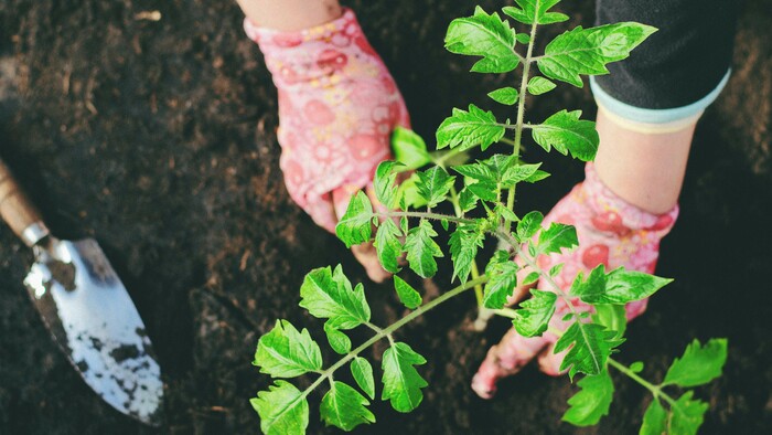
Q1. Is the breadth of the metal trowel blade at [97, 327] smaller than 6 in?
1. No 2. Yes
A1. 2

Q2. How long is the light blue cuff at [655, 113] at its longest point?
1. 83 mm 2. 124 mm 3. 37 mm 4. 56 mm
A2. 1

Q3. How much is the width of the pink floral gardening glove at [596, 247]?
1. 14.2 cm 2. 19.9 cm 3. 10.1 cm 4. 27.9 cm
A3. 3

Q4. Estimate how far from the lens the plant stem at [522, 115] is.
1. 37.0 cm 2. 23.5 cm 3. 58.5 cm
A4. 3

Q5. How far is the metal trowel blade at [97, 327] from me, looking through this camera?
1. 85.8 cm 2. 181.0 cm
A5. 1

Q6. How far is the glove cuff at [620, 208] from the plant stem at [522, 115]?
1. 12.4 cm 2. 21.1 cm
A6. 2

